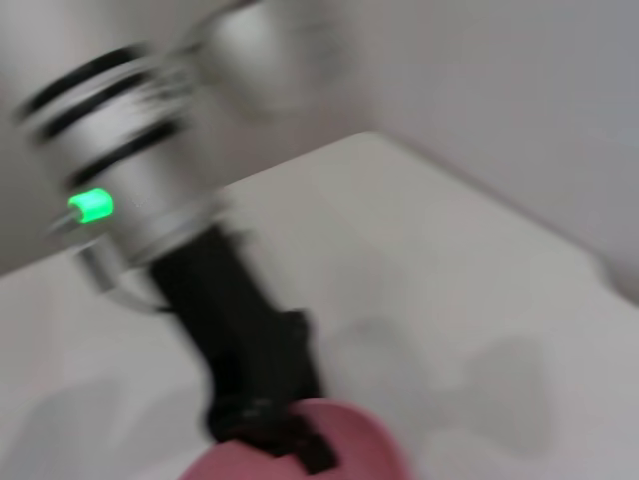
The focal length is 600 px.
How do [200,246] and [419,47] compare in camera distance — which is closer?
[200,246]

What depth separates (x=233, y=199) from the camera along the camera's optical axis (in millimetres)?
728

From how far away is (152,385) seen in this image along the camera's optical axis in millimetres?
501

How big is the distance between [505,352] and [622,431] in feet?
0.310

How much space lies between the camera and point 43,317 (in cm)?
61.1

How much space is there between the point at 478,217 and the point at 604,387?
229mm

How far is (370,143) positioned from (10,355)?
18.60 inches

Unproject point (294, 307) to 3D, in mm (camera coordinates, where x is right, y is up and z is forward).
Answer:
(-29, -59, 539)

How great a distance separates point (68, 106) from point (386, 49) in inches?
18.67

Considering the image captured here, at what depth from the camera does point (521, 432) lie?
0.388 metres

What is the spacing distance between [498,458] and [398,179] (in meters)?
0.374

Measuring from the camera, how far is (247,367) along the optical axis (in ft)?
1.008

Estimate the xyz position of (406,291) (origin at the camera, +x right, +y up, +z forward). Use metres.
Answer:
(0.070, -0.044, 0.526)

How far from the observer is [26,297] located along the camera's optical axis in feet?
2.123

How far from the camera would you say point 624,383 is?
15.87 inches

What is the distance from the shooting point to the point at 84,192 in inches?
11.07

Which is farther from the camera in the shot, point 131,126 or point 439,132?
point 439,132

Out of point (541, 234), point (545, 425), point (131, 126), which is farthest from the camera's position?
point (541, 234)

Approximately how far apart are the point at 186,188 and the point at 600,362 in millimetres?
307

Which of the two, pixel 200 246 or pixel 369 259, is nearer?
pixel 200 246

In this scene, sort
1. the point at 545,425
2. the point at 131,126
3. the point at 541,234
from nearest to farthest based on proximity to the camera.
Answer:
the point at 131,126, the point at 545,425, the point at 541,234

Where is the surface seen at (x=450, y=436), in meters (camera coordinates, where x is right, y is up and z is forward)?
(0.081, -0.127, 0.397)

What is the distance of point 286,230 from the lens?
64.7 centimetres
